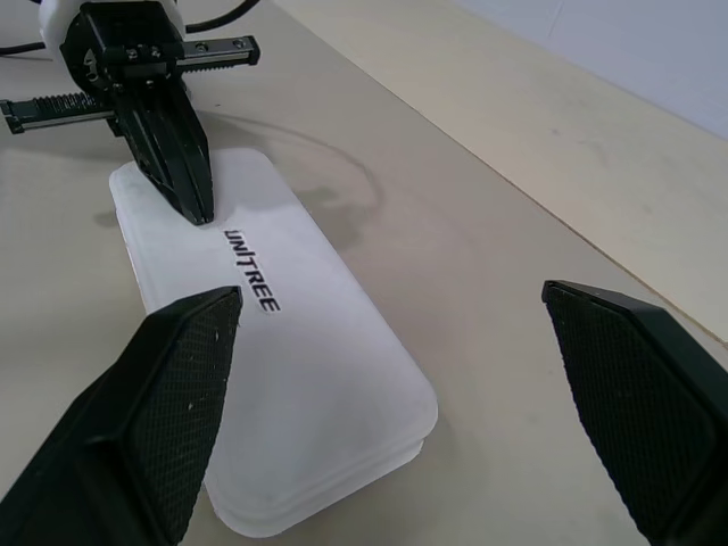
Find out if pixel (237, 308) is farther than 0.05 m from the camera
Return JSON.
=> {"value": true}
